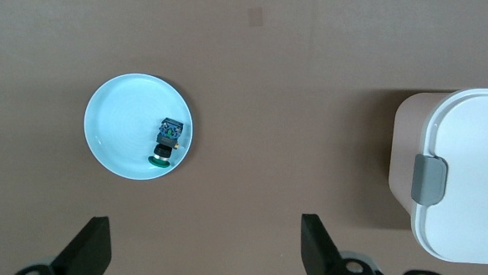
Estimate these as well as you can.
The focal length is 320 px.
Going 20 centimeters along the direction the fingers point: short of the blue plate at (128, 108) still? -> yes
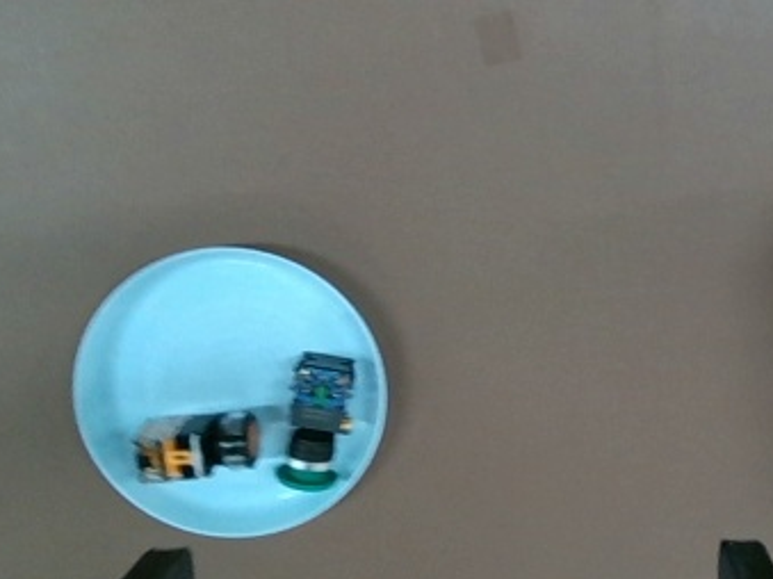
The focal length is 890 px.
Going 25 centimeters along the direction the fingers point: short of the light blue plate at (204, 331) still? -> yes
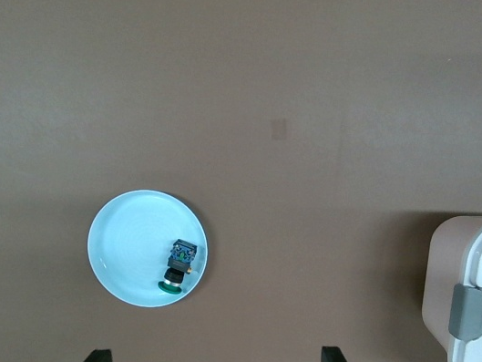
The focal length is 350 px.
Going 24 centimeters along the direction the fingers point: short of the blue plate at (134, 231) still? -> yes
